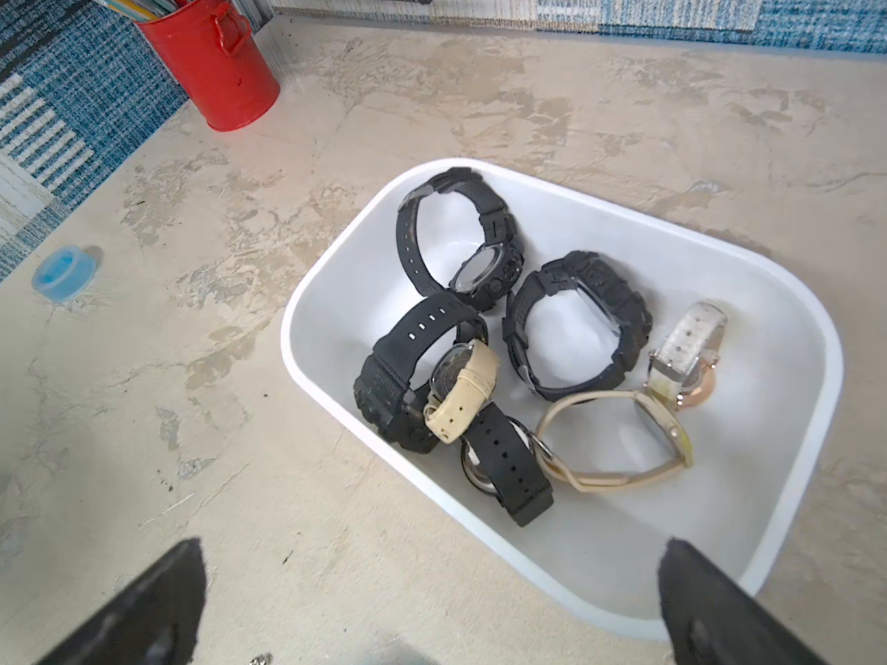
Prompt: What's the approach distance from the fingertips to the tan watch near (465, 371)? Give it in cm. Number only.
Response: 12.9

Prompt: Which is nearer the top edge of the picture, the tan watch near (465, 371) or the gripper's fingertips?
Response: the tan watch near (465, 371)

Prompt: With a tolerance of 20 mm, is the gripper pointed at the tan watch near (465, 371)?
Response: no

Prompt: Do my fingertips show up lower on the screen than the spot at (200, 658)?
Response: no

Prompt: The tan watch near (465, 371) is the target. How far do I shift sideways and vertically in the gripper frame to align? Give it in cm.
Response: 1.4 right; 3.8 down

